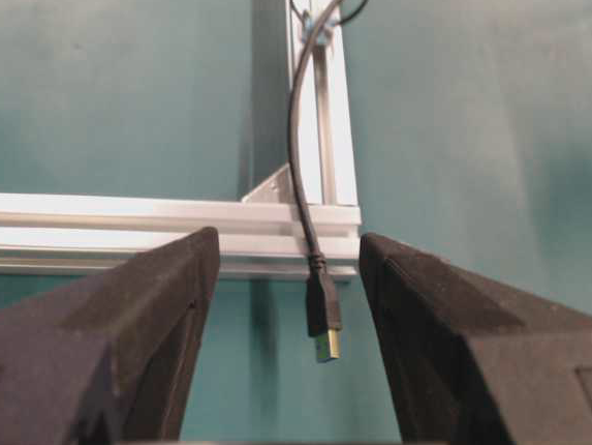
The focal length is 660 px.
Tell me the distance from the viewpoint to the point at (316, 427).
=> 0.315 metres
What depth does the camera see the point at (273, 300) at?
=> 0.344 metres
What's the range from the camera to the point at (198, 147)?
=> 0.380 metres
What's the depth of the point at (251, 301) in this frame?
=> 0.341 metres
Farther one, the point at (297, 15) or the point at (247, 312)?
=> the point at (297, 15)
